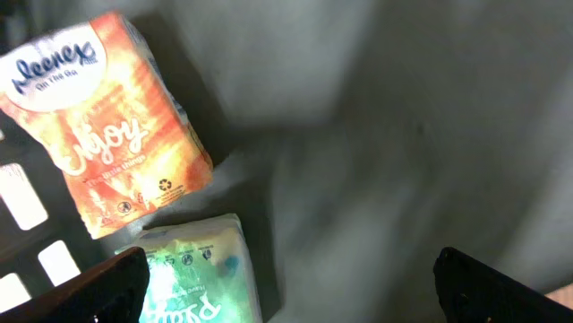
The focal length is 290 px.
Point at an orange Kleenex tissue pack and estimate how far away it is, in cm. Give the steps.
Pixel: (98, 117)
Opposite edges: (50, 35), (150, 212)
Size in pixels = √((150 − 50)² + (212 − 35)²) = 203 px
True size ≈ 7.3 cm
Distance from the camera = focal length × true size / size in pixels = 290 × 7.3 / 203 = 10.4 cm
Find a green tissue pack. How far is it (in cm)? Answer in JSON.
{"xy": [192, 274], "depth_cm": 12.5}
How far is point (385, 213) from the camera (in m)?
0.163
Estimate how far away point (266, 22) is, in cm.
13.6
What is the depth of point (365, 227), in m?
0.163
